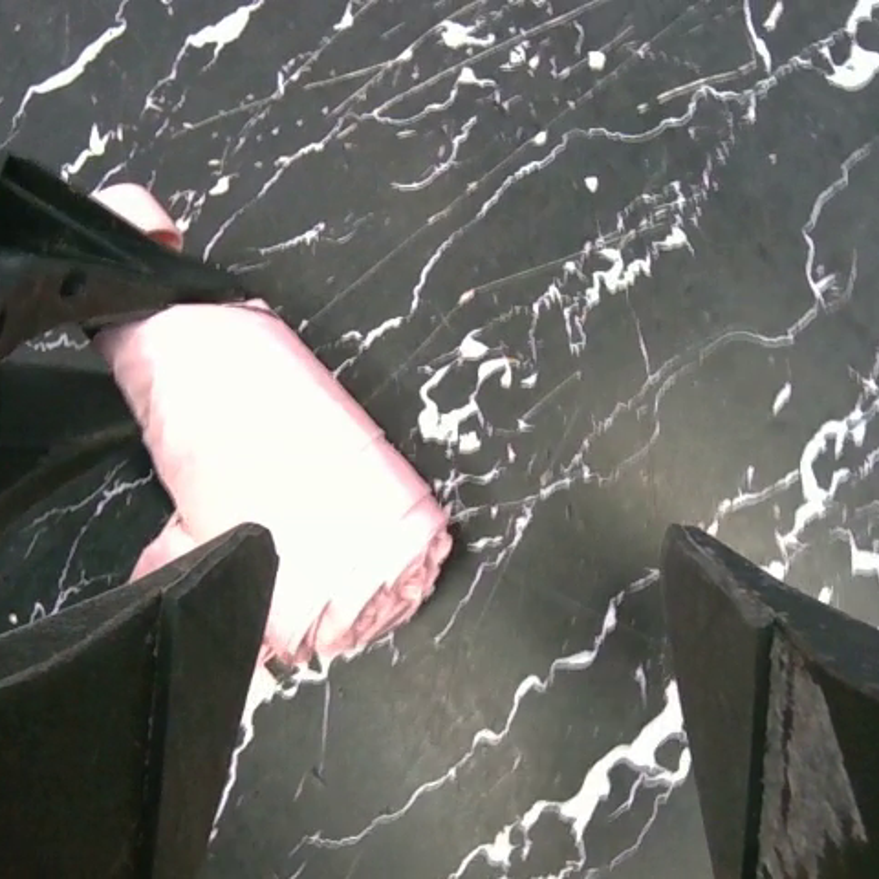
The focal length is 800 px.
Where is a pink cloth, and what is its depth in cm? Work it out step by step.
Position in the image: (273, 456)
Opposite edges: (104, 333), (377, 637)
Apparent size = √((377 - 104)² + (637 - 333)²) = 409 px
Real size ≈ 12.7 cm
Distance = focal length × real size / apparent size = 800 × 12.7 / 409 = 24.8 cm
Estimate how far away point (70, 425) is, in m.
0.248
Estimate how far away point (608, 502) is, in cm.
27.2
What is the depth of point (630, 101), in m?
0.290
